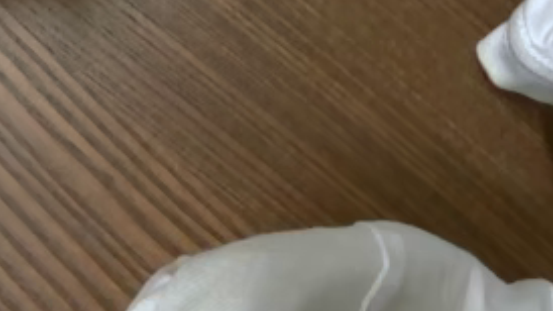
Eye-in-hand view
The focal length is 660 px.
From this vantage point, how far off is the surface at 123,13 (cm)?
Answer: about 20.6 cm
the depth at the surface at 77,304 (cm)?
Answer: about 19.7 cm
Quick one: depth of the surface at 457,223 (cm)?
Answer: about 22.0 cm
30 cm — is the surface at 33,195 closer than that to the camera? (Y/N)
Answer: Y
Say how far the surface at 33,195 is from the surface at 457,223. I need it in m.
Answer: about 0.136 m
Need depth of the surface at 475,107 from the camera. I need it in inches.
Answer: about 8.8 in
